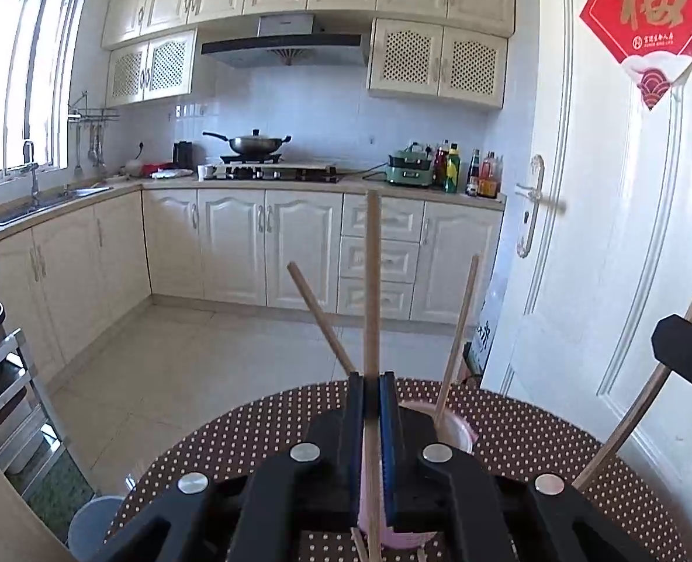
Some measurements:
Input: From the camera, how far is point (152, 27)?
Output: 151.4 centimetres
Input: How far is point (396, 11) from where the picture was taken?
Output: 142.2 centimetres
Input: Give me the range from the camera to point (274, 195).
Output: 170.1 centimetres
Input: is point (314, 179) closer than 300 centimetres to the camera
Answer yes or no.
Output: yes
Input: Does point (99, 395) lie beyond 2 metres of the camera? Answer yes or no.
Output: no
